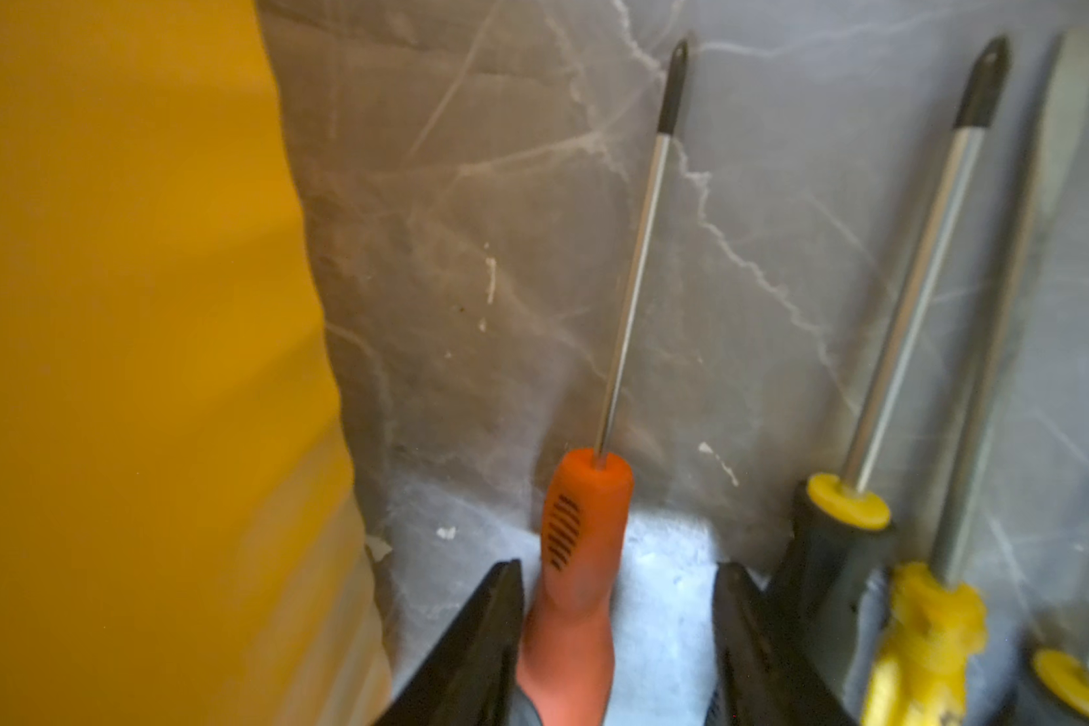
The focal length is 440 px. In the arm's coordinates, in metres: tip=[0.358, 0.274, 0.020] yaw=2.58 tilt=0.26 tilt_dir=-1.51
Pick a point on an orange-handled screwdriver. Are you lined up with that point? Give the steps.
Orange-handled screwdriver: pixel (583, 538)
Where the gripper would land: (602, 585)
Error right in the picture ≈ -0.004 m
Error up in the picture ≈ 0.013 m
Picture right, in the arm's axes = (cos(yaw), sin(yaw)) = (cos(2.58), sin(2.58)) = (-0.846, 0.533)
Picture up, in the arm's axes = (-sin(yaw), cos(yaw)) = (-0.533, -0.846)
Move = error right × picture right + error up × picture up = -0.004 × (-0.846, 0.533) + 0.013 × (-0.533, -0.846) = (-0.004, -0.013) m
New position = tip + move = (0.358, 0.274) + (-0.004, -0.013) = (0.354, 0.261) m
Length of the move = √((-0.004)² + (-0.013)²) = 0.014 m
Lined up (within 0.02 m)? 0.014 < 0.02, so yes
